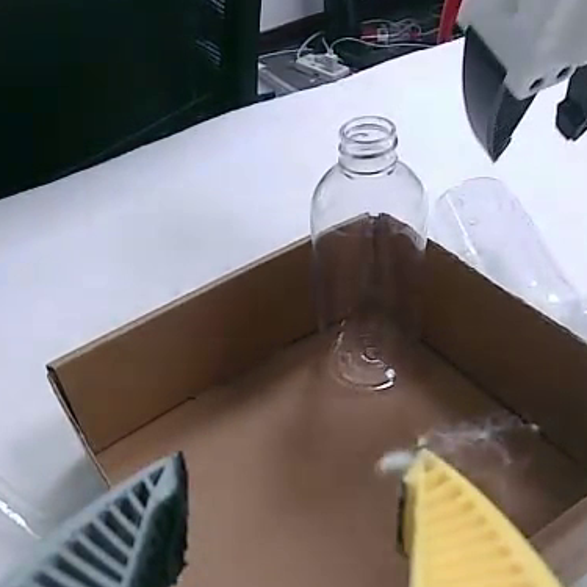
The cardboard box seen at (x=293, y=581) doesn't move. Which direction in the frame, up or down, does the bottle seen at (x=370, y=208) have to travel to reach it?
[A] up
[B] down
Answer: B
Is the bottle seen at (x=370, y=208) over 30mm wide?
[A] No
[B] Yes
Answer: B
